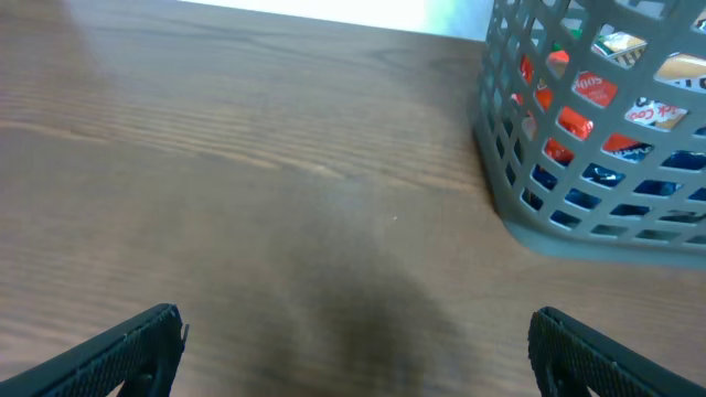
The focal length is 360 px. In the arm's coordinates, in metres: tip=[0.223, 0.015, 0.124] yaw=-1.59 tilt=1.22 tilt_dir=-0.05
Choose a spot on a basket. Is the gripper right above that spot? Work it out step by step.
Basket: at (601, 143)
Going straight down, the gripper lands: below the image
Offset right in the image ≈ 0.136 m
Offset up in the image ≈ 0.115 m
Image right, in the arm's axes = (cos(yaw), sin(yaw)) = (cos(-1.59), sin(-1.59)) = (-0.019, -1.000)
Image up, in the arm's axes = (-sin(yaw), cos(yaw)) = (1.000, -0.019)
Move = offset right × image right + offset up × image up = 0.136 × (-0.019, -1.000) + 0.115 × (1.000, -0.019) = (0.112, -0.138) m
New position = tip + move = (0.223, 0.015) + (0.112, -0.138) = (0.335, -0.123) m
Length of the move = √(0.112² + (-0.138)²) = 0.178 m
Lined up (within 0.02 m)? 0.178 ≥ 0.02, so no
